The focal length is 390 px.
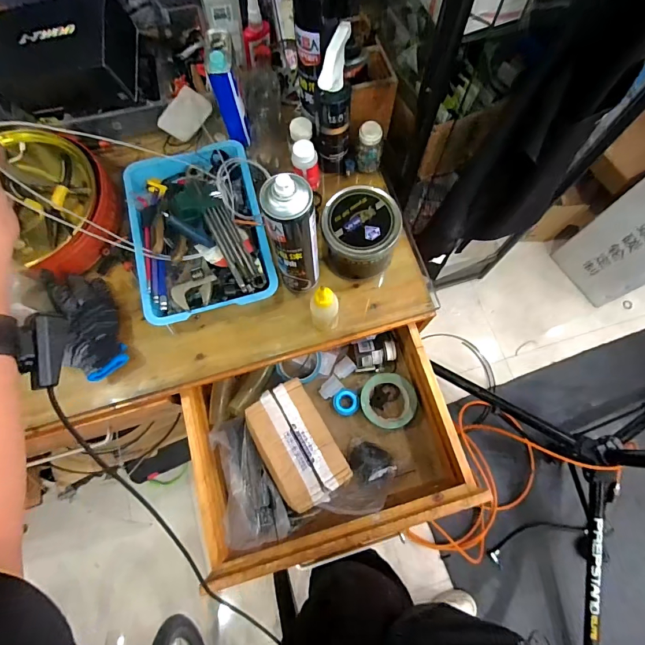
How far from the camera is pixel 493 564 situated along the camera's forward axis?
1.24 meters

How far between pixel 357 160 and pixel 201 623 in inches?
55.91

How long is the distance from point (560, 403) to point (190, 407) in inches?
50.56

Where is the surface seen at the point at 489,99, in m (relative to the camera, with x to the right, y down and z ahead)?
(0.290, -0.387, 0.677)

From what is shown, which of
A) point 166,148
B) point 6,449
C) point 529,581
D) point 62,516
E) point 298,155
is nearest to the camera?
point 6,449

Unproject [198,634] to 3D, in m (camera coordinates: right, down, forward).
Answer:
(-0.364, 0.918, 1.146)

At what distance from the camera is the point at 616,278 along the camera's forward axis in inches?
53.77

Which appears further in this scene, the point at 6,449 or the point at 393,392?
the point at 393,392

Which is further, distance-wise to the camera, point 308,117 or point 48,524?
point 48,524

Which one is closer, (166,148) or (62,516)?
(166,148)

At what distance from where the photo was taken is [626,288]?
135.6cm

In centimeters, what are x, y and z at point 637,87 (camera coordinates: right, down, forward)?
(57.1, -42.6, 70.8)

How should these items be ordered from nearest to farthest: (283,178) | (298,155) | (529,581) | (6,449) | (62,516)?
1. (6,449)
2. (283,178)
3. (298,155)
4. (529,581)
5. (62,516)

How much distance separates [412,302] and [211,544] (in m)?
0.52

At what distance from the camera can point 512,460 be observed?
51.02 inches

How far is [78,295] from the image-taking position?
0.67 m

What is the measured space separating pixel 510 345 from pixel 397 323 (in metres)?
0.97

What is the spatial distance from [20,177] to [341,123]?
1.818 feet

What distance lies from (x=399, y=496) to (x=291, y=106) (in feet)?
2.48

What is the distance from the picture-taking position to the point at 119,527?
4.399 feet

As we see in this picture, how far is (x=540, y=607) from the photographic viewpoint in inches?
46.88

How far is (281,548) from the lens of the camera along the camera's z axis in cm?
60.8

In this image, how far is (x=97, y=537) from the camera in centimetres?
128.7
